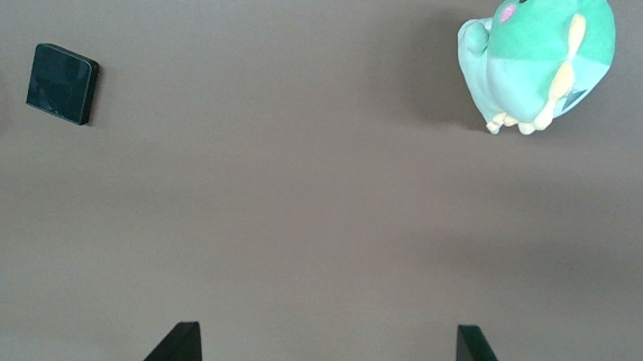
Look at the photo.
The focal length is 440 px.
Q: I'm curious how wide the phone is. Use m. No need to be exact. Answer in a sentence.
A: It's about 0.08 m across.
